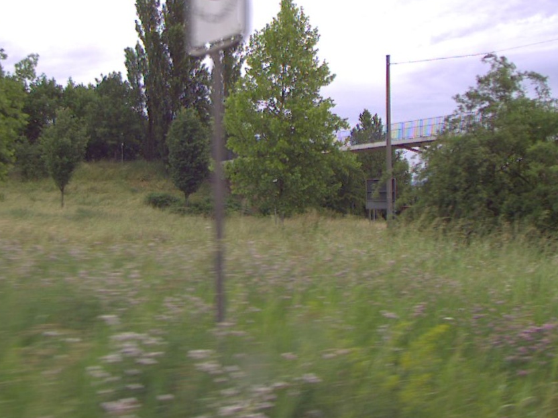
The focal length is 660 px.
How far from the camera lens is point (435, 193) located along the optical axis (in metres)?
12.9

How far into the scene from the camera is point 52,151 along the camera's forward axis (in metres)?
45.9

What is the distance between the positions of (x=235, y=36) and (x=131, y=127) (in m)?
63.0

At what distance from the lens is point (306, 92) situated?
1438 inches

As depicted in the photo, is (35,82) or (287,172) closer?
(287,172)

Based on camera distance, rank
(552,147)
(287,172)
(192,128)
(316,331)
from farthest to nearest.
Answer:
(192,128), (287,172), (552,147), (316,331)

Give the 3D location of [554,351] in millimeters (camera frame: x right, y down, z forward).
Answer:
(1745, 882, 4469)

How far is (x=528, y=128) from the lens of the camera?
14051 millimetres

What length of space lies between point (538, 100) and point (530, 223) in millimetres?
2738

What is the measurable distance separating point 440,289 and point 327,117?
3260 centimetres

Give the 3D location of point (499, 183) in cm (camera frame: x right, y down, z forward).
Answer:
(426, -48, 1360)

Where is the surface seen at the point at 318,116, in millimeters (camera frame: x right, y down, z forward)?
(1987, -4676, 35674)

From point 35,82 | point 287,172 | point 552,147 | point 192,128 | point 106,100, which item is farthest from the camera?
point 35,82

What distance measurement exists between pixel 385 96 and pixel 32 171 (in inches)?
1334

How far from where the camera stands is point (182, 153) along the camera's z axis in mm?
51336

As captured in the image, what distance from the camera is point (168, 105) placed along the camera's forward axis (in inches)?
2521

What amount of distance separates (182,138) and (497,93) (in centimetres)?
3915

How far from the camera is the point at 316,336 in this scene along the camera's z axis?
3824mm

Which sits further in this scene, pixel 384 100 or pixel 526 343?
pixel 384 100

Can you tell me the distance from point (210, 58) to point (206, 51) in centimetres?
5

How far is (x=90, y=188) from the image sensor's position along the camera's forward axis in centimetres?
5559

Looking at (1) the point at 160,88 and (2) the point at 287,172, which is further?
(1) the point at 160,88

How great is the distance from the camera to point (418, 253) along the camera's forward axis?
28.6ft
